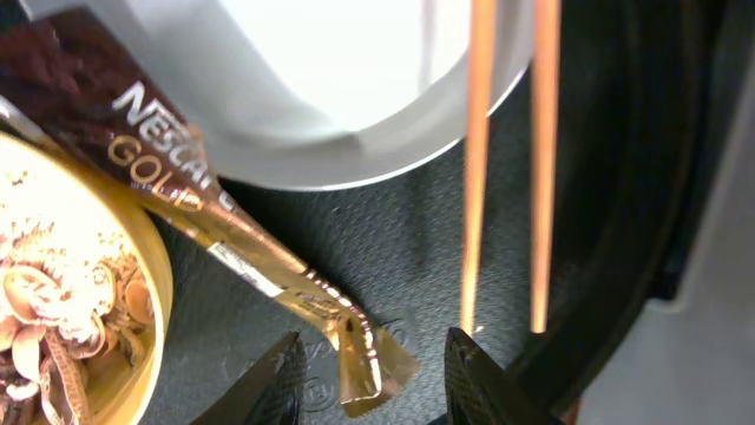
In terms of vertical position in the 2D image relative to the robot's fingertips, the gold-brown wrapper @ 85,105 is further up.
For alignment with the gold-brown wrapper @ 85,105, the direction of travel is left.
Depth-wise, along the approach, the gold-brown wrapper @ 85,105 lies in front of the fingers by 3.9 cm.
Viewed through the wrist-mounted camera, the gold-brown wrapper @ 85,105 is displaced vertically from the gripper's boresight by 5.2 cm up.
